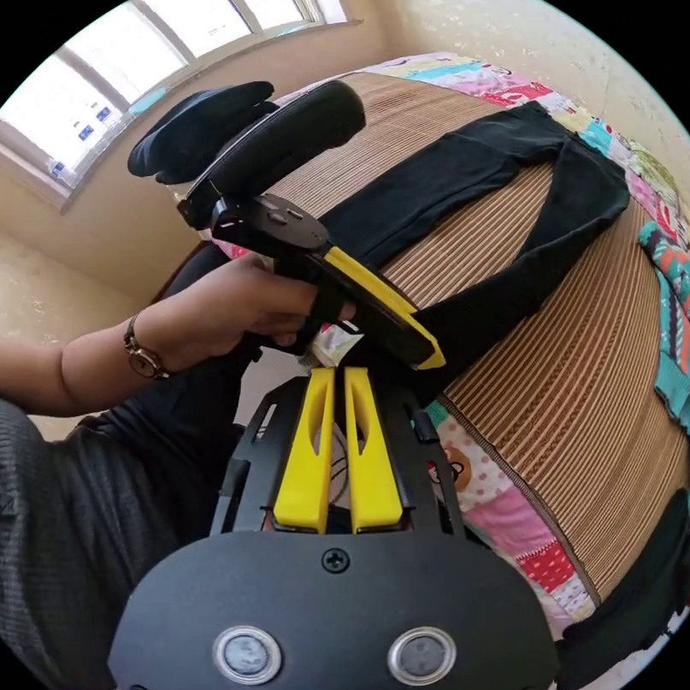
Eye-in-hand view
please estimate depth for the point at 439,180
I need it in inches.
12.2 inches
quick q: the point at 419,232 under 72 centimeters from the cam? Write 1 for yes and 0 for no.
1
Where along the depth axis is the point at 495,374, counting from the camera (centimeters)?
22.4 centimeters
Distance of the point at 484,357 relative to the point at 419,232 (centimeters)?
17.8 centimeters
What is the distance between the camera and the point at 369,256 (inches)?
11.7 inches
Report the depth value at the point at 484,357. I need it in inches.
9.1 inches
